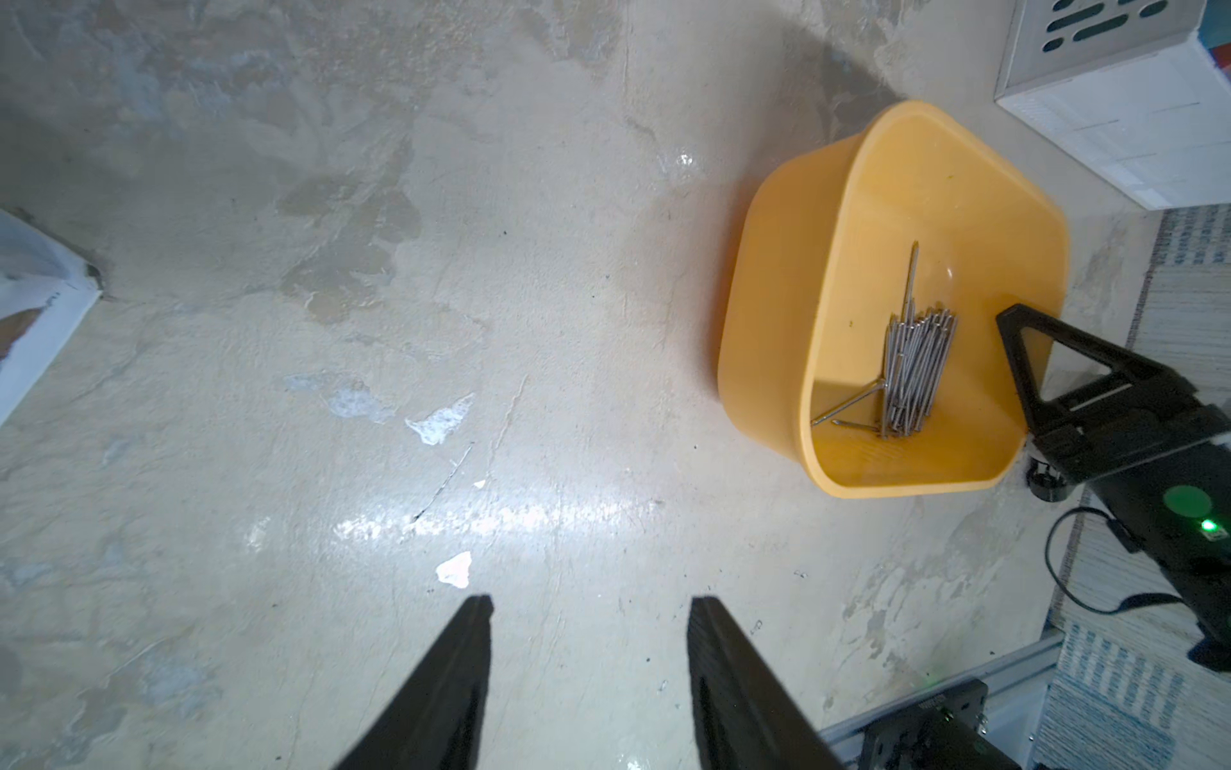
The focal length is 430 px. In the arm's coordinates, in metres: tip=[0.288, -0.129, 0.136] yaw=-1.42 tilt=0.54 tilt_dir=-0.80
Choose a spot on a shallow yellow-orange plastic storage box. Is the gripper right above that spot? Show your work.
Shallow yellow-orange plastic storage box: pixel (908, 183)
Going straight down, the gripper lands at: (484, 448)
Offset right in the picture ~ 0.239 m
Offset up in the picture ~ 0.127 m
Picture right, in the arm's axes = (cos(yaw), sin(yaw)) = (cos(-1.42), sin(-1.42)) = (0.150, -0.989)
Picture up, in the arm's axes = (-sin(yaw), cos(yaw)) = (0.989, 0.150)
Move = offset right * picture right + offset up * picture up = 0.239 * (0.150, -0.989) + 0.127 * (0.989, 0.150) = (0.161, -0.217) m
Target = tip + move = (0.288, -0.129) + (0.161, -0.217) = (0.449, -0.346) m
Length of the move = sqrt(0.161**2 + (-0.217)**2) = 0.270 m
Lined up (within 0.02 m)? 0.270 >= 0.02, so no
